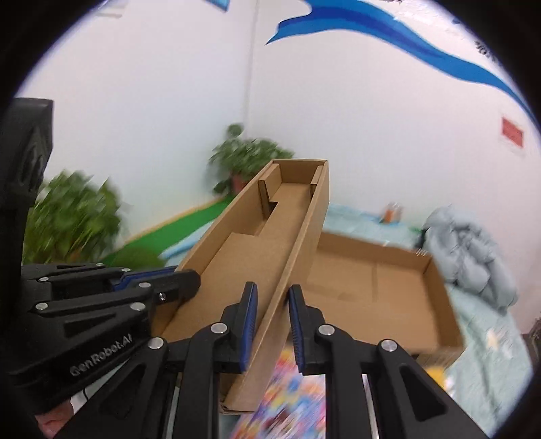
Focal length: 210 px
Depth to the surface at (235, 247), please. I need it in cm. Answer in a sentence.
In this image, the depth of the surface at (235, 247) is roughly 17.2 cm.
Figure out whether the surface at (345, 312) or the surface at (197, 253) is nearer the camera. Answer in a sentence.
Comparing how far the surface at (197, 253) and the surface at (345, 312) are from the camera, the nearer is the surface at (197, 253).
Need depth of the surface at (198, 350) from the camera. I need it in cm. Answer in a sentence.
The surface at (198, 350) lies at roughly 6.1 cm from the camera.
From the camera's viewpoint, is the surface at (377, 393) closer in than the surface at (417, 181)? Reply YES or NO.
YES
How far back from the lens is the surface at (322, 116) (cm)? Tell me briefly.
The depth of the surface at (322, 116) is 94.2 cm.
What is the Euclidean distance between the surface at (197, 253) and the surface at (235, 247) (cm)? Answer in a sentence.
The distance of the surface at (197, 253) from the surface at (235, 247) is about 3.3 cm.
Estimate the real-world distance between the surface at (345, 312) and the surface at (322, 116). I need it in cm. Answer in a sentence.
The Euclidean distance from the surface at (345, 312) to the surface at (322, 116) measures 96.0 cm.
